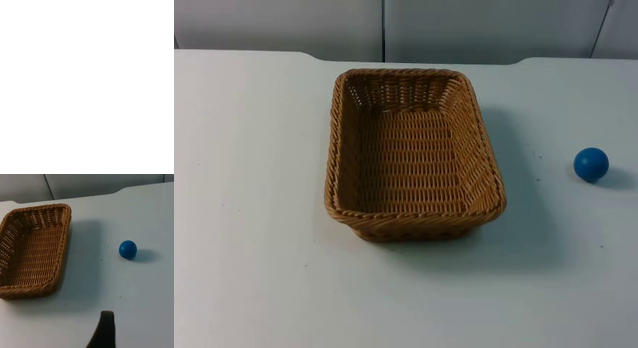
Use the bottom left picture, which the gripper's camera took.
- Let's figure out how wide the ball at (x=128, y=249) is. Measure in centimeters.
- approximately 4.2 cm
